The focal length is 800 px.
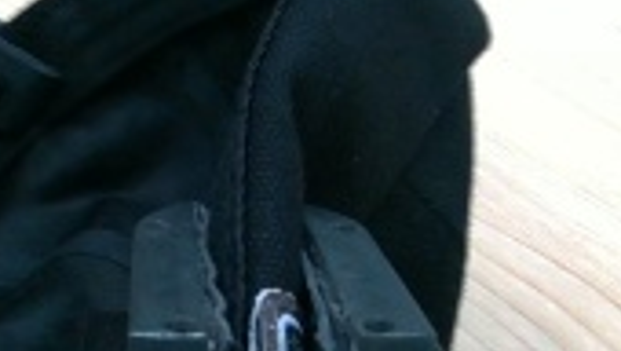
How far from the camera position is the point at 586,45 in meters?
0.348

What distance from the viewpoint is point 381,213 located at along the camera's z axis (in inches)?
6.60

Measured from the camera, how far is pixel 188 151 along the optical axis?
238mm

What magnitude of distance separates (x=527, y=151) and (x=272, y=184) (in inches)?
8.17

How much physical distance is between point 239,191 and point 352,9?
5.2 centimetres

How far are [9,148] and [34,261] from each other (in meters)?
0.035

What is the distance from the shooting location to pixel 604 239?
0.267 meters

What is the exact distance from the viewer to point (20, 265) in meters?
0.221

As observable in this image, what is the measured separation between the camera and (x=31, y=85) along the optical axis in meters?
0.220

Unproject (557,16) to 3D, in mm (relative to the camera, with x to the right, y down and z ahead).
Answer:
(101, -66, 361)

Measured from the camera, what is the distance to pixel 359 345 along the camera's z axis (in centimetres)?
7.8

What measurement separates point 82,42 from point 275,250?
0.159 metres

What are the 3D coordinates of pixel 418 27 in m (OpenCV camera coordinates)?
(0.020, -0.028, 0.162)

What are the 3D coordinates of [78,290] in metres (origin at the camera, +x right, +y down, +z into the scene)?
(-0.064, 0.032, 0.211)

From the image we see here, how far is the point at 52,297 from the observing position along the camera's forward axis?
0.690ft

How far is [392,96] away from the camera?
0.522ft
